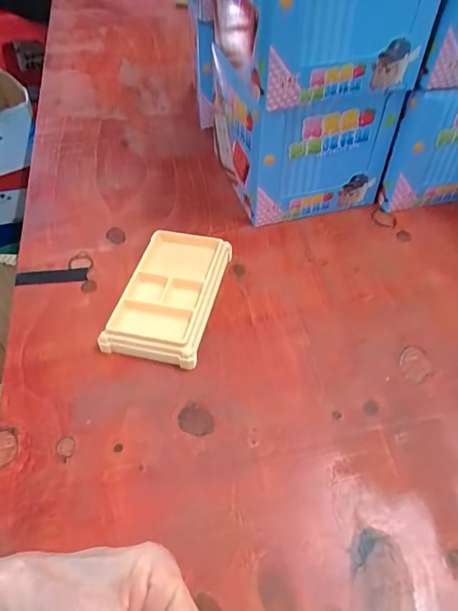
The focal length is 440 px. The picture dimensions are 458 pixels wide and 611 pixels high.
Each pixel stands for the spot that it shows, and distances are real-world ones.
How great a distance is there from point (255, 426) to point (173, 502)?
77mm

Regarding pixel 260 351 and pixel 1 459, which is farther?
pixel 260 351

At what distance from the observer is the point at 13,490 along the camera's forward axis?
0.973 ft

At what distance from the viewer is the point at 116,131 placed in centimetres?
63.0

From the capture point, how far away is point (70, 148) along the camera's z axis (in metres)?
0.602

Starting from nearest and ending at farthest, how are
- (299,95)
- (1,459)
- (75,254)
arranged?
(1,459) → (299,95) → (75,254)

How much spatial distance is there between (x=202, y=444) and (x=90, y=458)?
0.259 ft

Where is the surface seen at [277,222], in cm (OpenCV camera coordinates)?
(5.3, -9.1, 48.1)

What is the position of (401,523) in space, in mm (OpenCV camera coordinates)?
(111, 140, 282)

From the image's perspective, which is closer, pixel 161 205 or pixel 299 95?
pixel 299 95

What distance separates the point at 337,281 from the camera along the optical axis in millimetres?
427

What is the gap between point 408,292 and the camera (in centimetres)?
41.8

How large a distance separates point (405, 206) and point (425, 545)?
35.0cm

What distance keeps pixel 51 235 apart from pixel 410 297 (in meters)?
0.375

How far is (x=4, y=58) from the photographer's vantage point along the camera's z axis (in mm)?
2122

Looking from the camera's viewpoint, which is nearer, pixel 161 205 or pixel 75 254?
pixel 75 254

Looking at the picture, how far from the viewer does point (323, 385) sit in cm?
35.0

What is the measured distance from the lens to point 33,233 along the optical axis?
475 millimetres

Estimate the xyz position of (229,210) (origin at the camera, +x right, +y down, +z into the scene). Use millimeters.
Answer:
(1, -110, 510)

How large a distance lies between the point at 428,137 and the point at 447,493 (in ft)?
1.067

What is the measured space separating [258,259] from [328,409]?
0.595ft

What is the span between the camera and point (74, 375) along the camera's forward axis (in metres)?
0.359

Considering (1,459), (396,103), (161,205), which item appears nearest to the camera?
(1,459)
